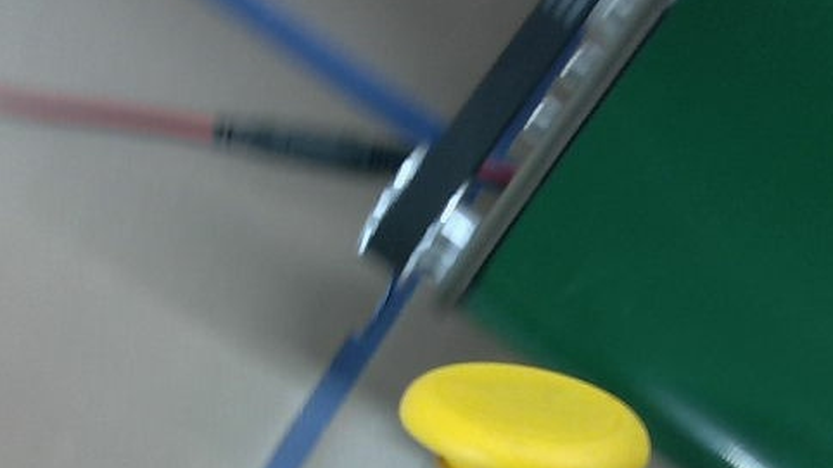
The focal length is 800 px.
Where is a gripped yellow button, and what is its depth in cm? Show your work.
Pixel: (526, 434)
Opposite edges: (410, 434), (647, 434)
Size in pixels = 647 - 410 = 237 px
Physical size ~ 4.0 cm
Distance = focal length * physical size / size in pixels = 800 * 4.0 / 237 = 13.5 cm
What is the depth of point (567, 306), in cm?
18.5
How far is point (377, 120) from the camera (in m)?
0.252
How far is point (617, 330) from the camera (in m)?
0.185
